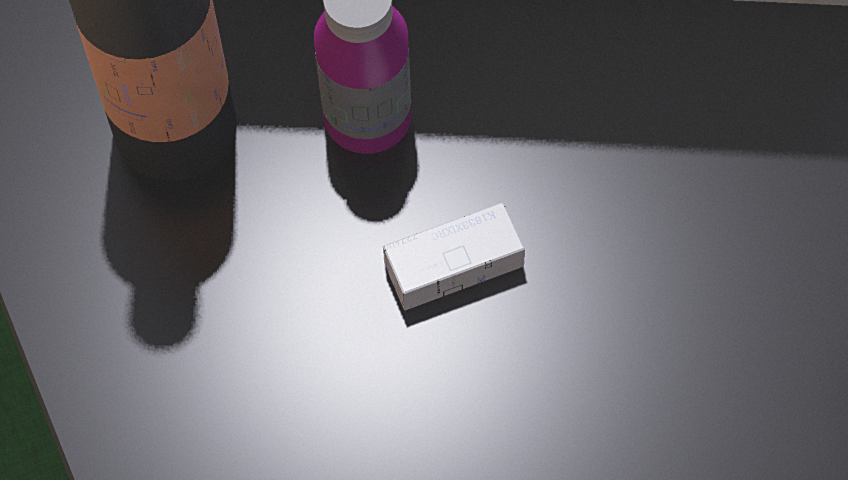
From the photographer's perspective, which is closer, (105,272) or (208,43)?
(208,43)

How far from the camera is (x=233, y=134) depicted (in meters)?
0.986

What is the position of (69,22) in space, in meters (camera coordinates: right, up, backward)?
(-0.177, 0.109, -1.019)

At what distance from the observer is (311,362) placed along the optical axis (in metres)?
0.939

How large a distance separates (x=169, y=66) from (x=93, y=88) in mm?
127

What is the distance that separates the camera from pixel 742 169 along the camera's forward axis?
97.8 centimetres

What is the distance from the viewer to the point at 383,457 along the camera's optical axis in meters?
0.918

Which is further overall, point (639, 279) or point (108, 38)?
point (639, 279)

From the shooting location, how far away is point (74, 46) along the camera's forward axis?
1.013 meters

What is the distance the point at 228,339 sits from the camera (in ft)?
3.098

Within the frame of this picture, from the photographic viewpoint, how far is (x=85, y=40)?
2.902 ft

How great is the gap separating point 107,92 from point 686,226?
27.7 cm

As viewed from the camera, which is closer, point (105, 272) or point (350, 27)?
point (350, 27)

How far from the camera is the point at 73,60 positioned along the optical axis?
3.313ft

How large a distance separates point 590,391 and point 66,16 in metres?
0.325

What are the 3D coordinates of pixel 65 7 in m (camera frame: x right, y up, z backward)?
(-0.180, 0.117, -1.023)

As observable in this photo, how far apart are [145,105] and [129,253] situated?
85mm
